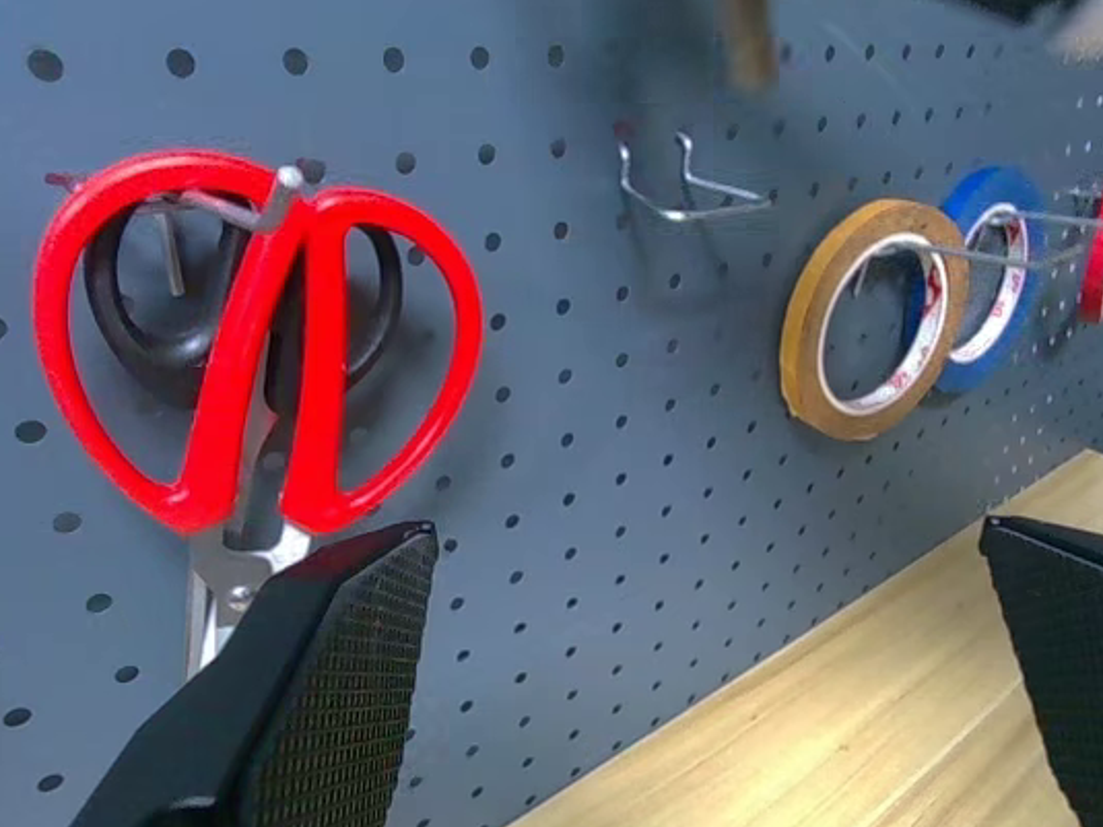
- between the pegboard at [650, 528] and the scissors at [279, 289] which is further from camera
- The pegboard
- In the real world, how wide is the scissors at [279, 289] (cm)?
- 9.0 cm
